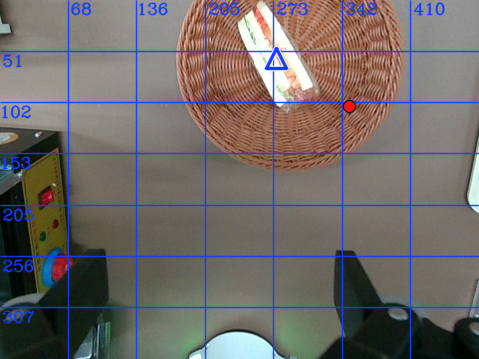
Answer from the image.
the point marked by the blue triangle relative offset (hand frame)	4.1 cm to the right, then 9.0 cm up, then 30.7 cm forward.
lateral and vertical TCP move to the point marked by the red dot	15.2 cm to the right, then 2.4 cm up.
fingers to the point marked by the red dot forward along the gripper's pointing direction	39.7 cm.
